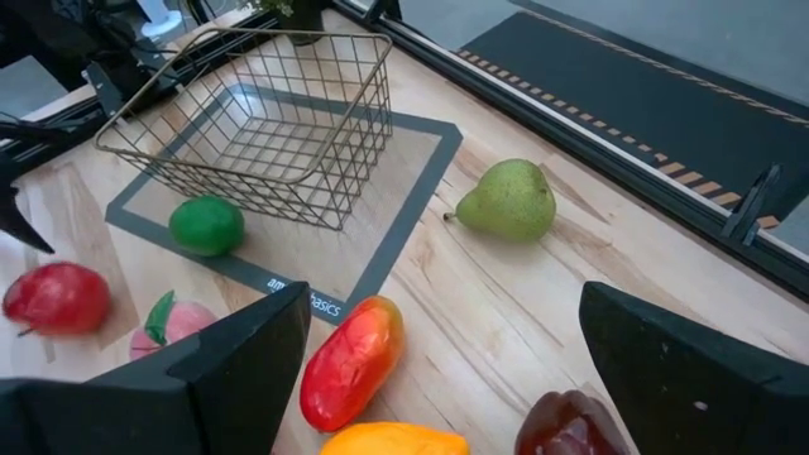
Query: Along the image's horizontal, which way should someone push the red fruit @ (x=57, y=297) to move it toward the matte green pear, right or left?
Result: right
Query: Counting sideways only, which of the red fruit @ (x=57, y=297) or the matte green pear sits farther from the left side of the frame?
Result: the matte green pear
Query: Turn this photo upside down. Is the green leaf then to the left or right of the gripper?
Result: right
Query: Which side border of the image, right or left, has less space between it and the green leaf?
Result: left
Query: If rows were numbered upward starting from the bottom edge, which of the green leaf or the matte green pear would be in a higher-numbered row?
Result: the matte green pear
